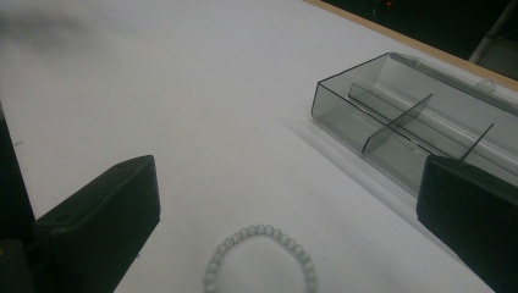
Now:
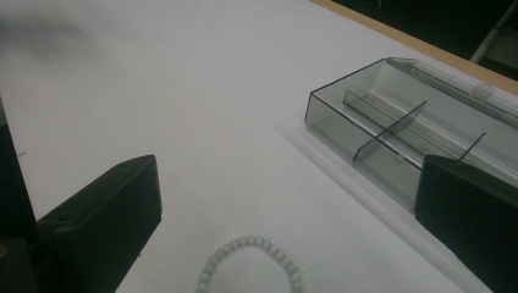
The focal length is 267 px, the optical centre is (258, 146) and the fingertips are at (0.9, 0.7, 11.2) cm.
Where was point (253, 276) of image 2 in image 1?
[264, 266]
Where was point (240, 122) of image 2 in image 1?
[244, 115]
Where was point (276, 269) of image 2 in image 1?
[288, 258]
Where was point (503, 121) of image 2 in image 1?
[512, 112]
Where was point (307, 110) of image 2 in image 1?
[314, 101]
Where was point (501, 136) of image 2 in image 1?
[510, 127]
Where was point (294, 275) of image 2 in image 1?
[307, 264]
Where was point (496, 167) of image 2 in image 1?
[506, 159]
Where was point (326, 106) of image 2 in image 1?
[335, 96]
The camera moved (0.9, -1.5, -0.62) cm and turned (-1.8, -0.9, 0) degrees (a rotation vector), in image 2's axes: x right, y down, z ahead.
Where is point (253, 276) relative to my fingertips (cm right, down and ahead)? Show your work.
Same point in image 1: (264, 266)
Lens distortion: small
Without the rotation = (264, 266) rotated by (1.8, 0.9, 0) degrees = (268, 256)
Shift in y = 256 - 276 = -20 px
Pixels from centre = 256 - 146 = 110 px
Depth = (focal length * move down - pixels from centre * move ahead) / shift = (267 * (-1.5) - 110 * (-0.62)) / (-20) = (-400.5 - (-68.2)) / (-20) = -332.3 / (-20) = 16.6 cm
Right of the camera = (x - centre x) * depth / focal length = (253 - 258) * 16.6 / 267 = -0.3 cm
Down from the camera = (y - centre y) * depth / focal length = (276 - 146) * 16.6 / 267 = 8.1 cm
Offset = (right, down, depth) - fingertips = (-0.3, 8.1, 16.6) - (0.9, 0.7, 11.2) = (-1.2, 7.4, 5.4) cm
Is that point where the fingertips would close? no
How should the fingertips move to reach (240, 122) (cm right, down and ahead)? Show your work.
Same point in image 1: (244, 115)
Lens distortion: small
Without the rotation = (244, 115) rotated by (1.8, 0.9, 0) degrees = (248, 106)
Shift in y = 106 - 122 = -16 px
Pixels from centre = 106 - 146 = -40 px
Depth = (focal length * move down - pixels from centre * move ahead) / shift = (267 * (-1.5) - (-40) * (-0.62)) / (-16) = (-400.5 - 24.8) / (-16) = -425.3 / (-16) = 26.6 cm
Right of the camera = (x - centre x) * depth / focal length = (240 - 258) * 26.6 / 267 = -1.8 cm
Down from the camera = (y - centre y) * depth / focal length = (122 - 146) * 26.6 / 267 = -2.4 cm
Offset = (right, down, depth) - fingertips = (-1.8, -2.4, 26.6) - (0.9, 0.7, 11.2) = (-2.7, -3.1, 15.4) cm
Is that point where the fingertips would close? no
